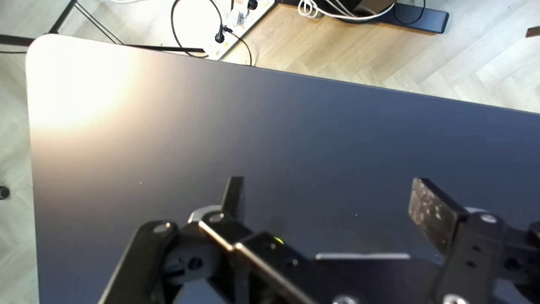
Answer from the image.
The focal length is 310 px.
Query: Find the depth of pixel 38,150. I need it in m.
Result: 0.553
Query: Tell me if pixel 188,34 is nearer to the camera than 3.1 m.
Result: yes
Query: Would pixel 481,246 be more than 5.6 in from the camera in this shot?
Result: no
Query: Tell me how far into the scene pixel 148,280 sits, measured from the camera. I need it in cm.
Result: 8.4
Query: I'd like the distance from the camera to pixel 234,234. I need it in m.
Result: 0.105
